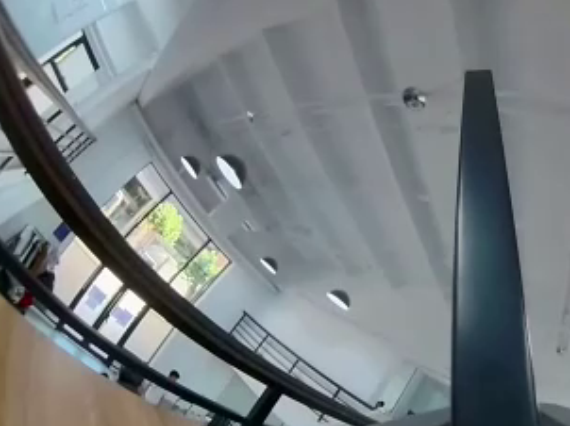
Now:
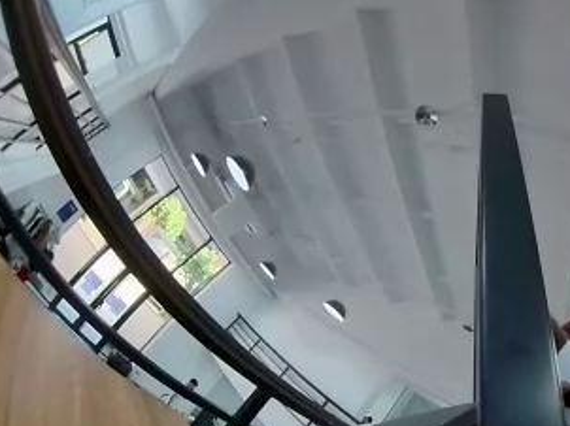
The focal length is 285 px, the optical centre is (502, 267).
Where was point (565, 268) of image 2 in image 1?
[564, 242]
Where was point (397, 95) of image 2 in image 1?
[383, 78]
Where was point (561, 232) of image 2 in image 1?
[559, 207]
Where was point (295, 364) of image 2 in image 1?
[305, 356]
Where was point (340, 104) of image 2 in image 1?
[326, 92]
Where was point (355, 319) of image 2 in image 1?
[360, 307]
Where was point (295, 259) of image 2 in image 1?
[295, 252]
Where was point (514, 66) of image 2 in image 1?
[501, 41]
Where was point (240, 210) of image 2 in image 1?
[235, 208]
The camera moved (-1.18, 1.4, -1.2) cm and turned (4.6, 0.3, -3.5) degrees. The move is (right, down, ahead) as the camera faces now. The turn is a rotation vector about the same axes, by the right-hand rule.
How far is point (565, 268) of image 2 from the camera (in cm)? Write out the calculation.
Same point in image 1: (564, 242)
Lens distortion: small
Without the rotation = (564, 242) rotated by (-4.6, -0.3, 3.5) degrees = (563, 269)
Parallax in x = 563 − 565 = -2 px, too small to triangulate
Estimated depth ≈ 359.4 cm
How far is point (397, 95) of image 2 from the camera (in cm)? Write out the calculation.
Same point in image 1: (383, 78)
Lens distortion: too large to triangulate
Estimated depth ≈ 307.3 cm
